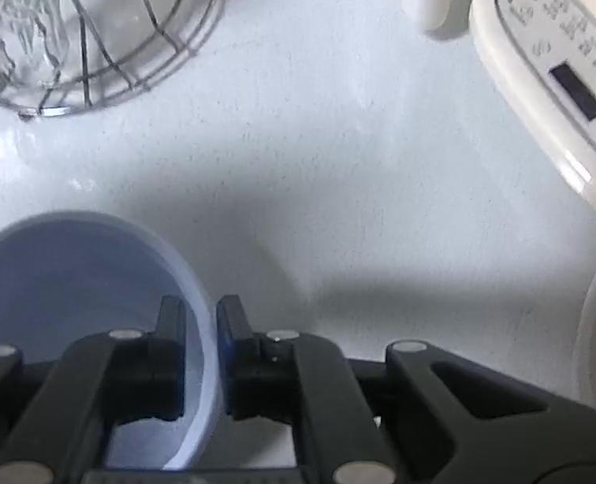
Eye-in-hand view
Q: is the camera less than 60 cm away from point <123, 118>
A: yes
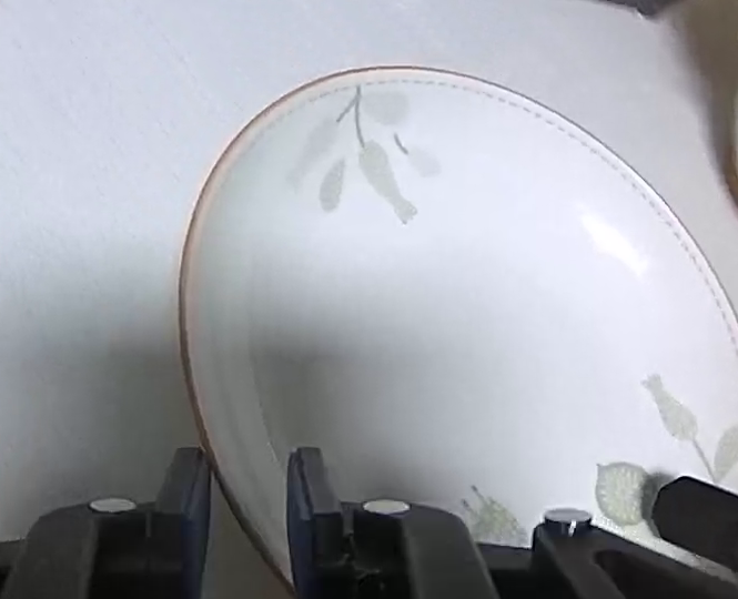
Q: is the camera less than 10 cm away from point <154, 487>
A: no
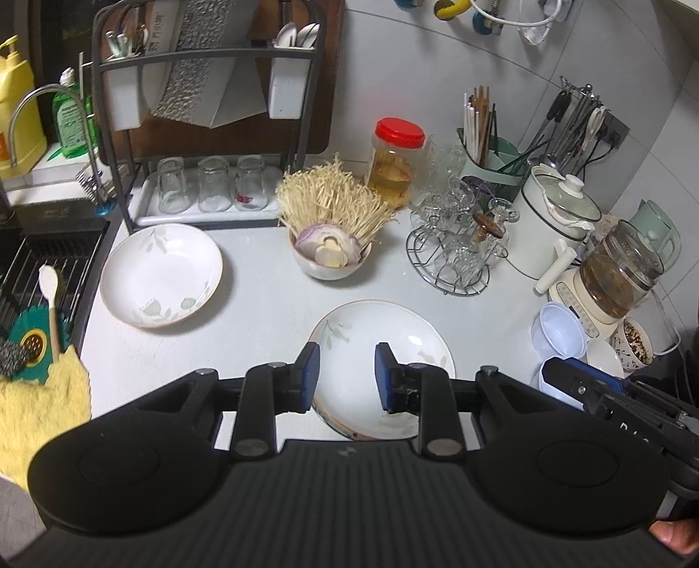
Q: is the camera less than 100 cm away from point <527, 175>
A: yes
